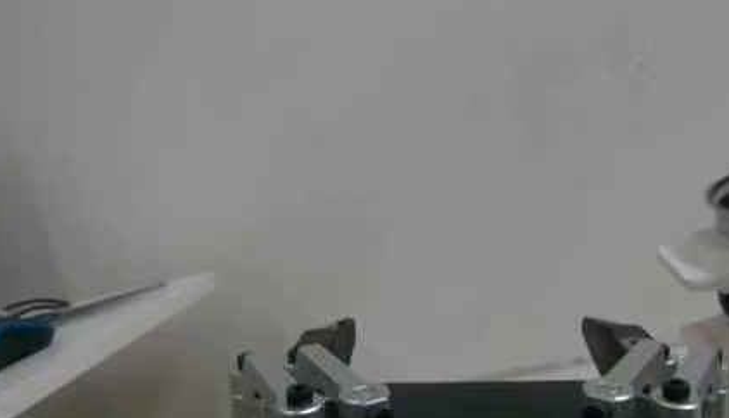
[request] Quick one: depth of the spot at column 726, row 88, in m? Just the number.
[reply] 0.563
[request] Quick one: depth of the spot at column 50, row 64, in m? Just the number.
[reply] 0.754
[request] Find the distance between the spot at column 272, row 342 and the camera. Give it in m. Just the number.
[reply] 0.739
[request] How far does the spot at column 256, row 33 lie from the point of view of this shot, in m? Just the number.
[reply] 0.685
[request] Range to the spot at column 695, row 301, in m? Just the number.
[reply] 0.604
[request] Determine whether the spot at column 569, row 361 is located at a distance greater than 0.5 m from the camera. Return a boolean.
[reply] true
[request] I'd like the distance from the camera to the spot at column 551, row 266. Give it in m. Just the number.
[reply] 0.640
